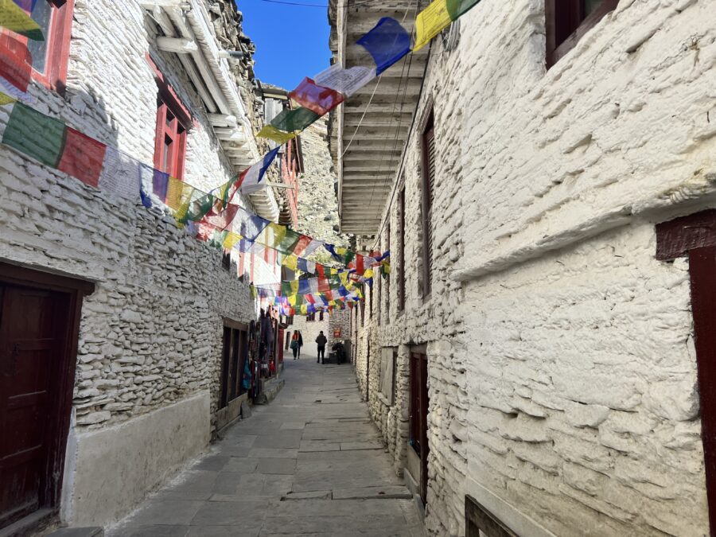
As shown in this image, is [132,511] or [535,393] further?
[132,511]

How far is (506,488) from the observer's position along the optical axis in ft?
9.78

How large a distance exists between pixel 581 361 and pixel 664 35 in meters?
1.44

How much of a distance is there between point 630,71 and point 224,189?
4.15 meters

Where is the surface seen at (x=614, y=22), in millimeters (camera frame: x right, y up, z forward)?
(1175, 1126, 2201)

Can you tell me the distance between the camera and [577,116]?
7.80 ft

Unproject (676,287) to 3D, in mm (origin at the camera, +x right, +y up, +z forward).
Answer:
(1209, -72, 1824)

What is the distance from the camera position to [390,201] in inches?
384

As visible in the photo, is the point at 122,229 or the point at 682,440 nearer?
the point at 682,440

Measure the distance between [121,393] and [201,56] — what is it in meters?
4.59

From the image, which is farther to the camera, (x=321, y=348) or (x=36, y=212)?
(x=321, y=348)

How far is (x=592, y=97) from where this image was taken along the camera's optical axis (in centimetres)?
229

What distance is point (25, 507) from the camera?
4.02m

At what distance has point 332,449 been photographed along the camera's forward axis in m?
8.65

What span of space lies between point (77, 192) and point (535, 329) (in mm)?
4055

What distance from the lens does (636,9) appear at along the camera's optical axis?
2.06m

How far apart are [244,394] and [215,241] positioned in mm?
5045

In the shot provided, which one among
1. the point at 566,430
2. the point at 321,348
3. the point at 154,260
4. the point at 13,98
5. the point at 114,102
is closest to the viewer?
the point at 566,430

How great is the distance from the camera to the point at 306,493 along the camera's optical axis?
6.25m

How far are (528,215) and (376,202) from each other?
8.17 m

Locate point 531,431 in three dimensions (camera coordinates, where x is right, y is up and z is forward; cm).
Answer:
(99, -93, 275)

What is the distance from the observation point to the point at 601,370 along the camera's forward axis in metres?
2.18

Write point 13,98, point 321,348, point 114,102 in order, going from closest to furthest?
point 13,98 < point 114,102 < point 321,348
